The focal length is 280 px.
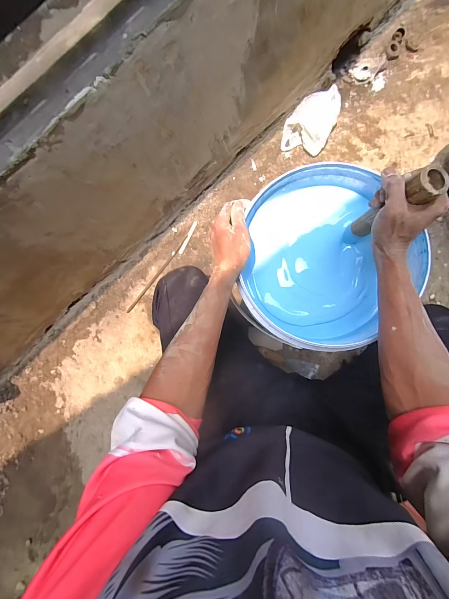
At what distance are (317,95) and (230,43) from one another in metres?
0.386

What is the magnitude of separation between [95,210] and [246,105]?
1.473ft

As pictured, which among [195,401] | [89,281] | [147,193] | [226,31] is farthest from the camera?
[89,281]

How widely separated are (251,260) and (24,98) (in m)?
0.427

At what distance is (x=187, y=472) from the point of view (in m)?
0.302

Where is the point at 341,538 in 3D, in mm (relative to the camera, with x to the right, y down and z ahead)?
(105, 216, 253)

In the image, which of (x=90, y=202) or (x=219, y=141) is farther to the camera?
(x=219, y=141)

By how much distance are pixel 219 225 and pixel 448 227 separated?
2.415 ft

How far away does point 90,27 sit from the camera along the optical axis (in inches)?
16.74

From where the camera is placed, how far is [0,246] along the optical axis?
1.672 ft

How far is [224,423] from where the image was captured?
1.579 feet

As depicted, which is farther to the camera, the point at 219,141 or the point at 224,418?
the point at 219,141

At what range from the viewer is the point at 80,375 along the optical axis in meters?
0.847

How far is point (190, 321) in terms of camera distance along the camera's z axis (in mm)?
401

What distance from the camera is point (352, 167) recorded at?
0.474 meters

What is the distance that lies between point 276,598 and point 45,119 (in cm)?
59.3

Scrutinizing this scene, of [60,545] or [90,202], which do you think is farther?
[90,202]

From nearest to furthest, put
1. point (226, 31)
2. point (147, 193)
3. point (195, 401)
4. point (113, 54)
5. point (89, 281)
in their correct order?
point (195, 401)
point (113, 54)
point (226, 31)
point (147, 193)
point (89, 281)

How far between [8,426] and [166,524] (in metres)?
0.881

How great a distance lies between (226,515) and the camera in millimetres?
269

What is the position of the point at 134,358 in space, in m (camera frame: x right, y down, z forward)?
(-0.265, 0.173, 0.826)

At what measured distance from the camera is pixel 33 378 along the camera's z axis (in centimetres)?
86.7

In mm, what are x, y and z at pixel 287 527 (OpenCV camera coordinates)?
(54, 198, 243)
